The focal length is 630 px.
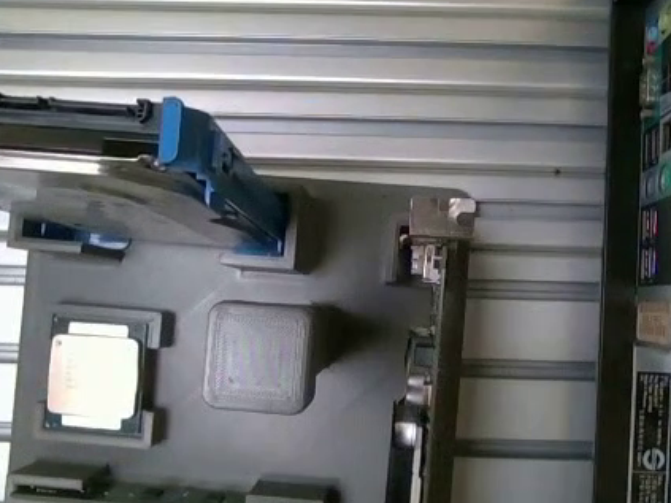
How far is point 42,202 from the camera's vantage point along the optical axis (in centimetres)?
22.2

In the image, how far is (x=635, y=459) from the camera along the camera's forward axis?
0.875ft

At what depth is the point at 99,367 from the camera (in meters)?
0.294

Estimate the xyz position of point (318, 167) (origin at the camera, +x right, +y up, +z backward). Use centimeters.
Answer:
(-0.8, 4.1, -31.4)

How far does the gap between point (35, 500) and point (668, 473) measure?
0.929 ft

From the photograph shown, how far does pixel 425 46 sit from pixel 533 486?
221 millimetres

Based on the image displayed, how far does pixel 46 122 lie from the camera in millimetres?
166

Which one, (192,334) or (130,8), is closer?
(192,334)

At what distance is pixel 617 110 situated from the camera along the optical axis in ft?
0.932

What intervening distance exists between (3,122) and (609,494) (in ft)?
0.905

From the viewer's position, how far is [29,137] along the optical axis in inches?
6.45

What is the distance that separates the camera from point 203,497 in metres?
0.288

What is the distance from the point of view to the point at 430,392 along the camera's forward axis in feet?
0.735

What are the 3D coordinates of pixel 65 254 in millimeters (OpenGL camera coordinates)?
(-131, -2, -316)

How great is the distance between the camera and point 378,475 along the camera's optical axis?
0.959ft

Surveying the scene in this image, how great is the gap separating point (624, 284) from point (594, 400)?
0.192 feet

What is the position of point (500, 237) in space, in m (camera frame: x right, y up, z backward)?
(0.081, 0.007, -0.300)

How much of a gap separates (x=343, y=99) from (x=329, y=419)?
157 mm

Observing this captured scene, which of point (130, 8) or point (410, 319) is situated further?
point (130, 8)

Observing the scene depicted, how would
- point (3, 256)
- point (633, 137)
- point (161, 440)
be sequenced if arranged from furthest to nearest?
point (3, 256) → point (161, 440) → point (633, 137)

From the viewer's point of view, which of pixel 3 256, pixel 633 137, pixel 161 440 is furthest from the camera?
pixel 3 256

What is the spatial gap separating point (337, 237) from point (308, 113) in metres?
0.064
